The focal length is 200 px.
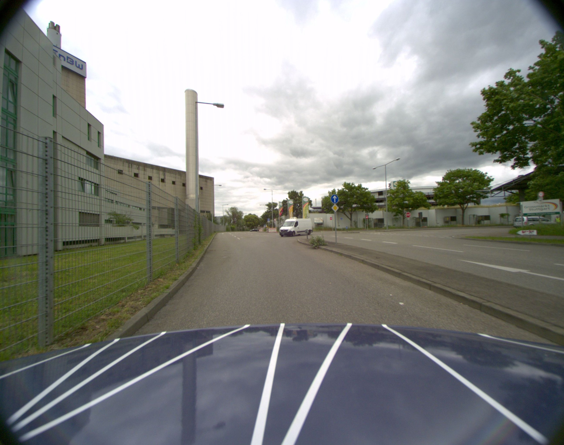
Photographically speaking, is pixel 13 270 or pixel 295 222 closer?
pixel 13 270

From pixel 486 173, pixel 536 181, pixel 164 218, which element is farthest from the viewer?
pixel 486 173

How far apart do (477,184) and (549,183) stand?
25670 millimetres

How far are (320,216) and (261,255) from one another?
43.0 m

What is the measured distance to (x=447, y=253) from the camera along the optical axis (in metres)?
9.53

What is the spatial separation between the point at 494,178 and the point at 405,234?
33268mm

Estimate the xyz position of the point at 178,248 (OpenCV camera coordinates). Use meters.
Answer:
(-4.03, 0.92, 7.67)

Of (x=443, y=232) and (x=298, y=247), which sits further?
(x=443, y=232)

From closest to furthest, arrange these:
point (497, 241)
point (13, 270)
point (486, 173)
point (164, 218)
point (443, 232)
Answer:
1. point (164, 218)
2. point (13, 270)
3. point (497, 241)
4. point (443, 232)
5. point (486, 173)

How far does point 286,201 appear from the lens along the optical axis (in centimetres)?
5376

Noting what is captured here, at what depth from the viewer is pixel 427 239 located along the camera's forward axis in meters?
18.4

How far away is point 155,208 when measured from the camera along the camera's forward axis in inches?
214

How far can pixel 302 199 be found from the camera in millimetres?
52218

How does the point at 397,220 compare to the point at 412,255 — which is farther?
the point at 397,220

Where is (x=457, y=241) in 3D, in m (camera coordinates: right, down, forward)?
(14.33, 1.35, 16.29)

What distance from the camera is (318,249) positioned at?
39.3 feet

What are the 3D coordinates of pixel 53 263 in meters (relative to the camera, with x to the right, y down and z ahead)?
(-9.92, 1.70, 8.57)

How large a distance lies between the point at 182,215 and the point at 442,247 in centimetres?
1463

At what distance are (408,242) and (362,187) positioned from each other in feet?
99.0

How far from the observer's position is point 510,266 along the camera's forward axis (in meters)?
6.75

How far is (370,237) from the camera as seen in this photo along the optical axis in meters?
21.4

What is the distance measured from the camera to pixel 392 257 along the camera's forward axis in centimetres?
921

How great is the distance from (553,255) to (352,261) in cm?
930
